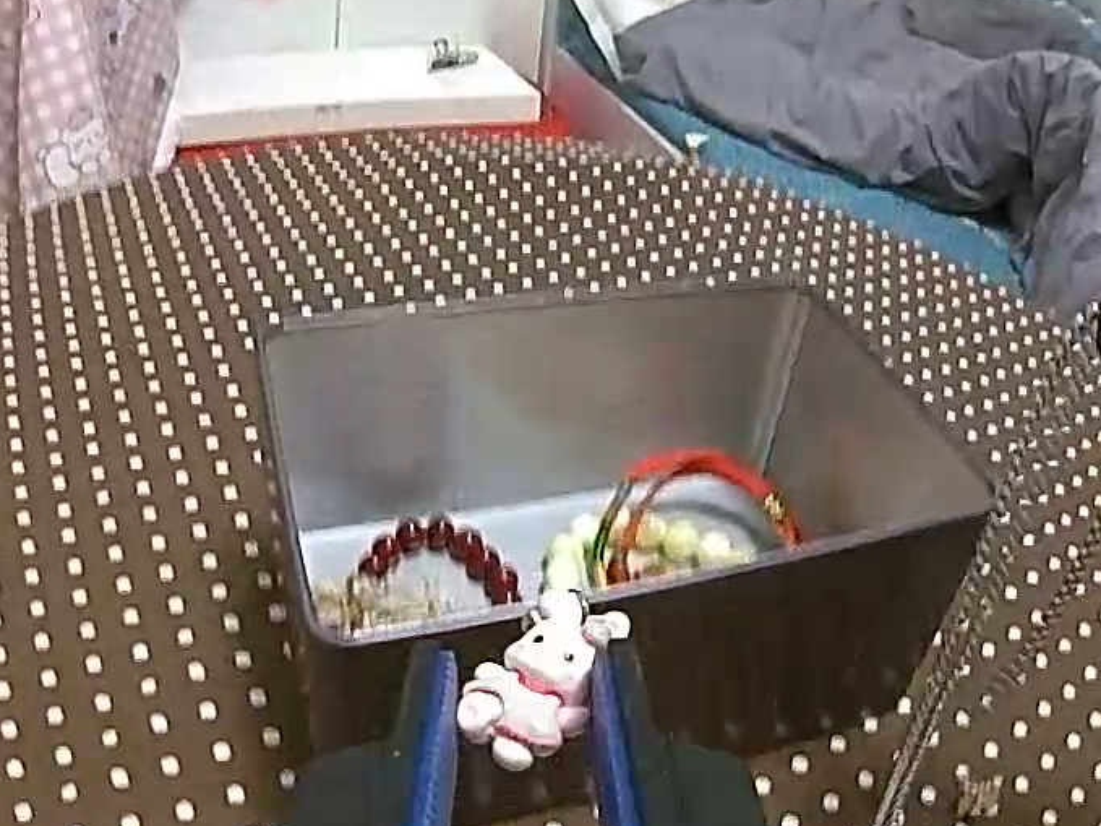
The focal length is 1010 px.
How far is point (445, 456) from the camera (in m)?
0.253
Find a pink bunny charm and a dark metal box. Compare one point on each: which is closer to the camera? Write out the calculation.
Pink bunny charm: at (521, 706), depth ~ 12.4 cm
Dark metal box: at (495, 413), depth ~ 24.8 cm
Compare the depths: 12.4 < 24.8
Closer: pink bunny charm
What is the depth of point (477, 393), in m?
0.243
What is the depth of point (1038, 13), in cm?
148.5
